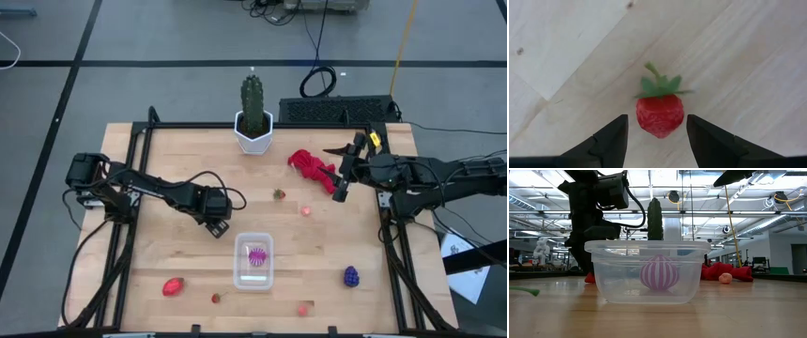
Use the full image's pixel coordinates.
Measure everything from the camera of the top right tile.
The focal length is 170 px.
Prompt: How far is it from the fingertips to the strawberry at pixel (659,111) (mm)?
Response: 12 millimetres.

